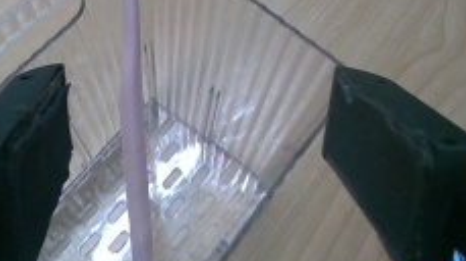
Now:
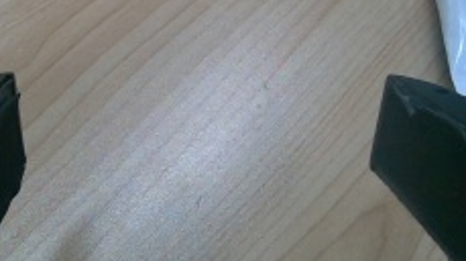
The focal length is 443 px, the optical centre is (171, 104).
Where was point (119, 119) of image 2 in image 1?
out of view
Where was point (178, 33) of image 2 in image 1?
out of view
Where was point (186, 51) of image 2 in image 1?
out of view
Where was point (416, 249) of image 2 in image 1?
out of view
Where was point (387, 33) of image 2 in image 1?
out of view
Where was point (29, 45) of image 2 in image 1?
out of view
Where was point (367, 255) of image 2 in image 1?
out of view
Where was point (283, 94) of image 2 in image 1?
out of view
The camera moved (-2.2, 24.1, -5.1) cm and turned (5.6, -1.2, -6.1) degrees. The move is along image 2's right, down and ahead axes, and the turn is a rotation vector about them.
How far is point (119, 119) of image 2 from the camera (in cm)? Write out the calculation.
Same point in image 1: out of view, so can't triangulate
Depth ≈ 15.2 cm
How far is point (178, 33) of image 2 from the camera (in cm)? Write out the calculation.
Same point in image 1: out of view, so can't triangulate
Depth ≈ 17.3 cm
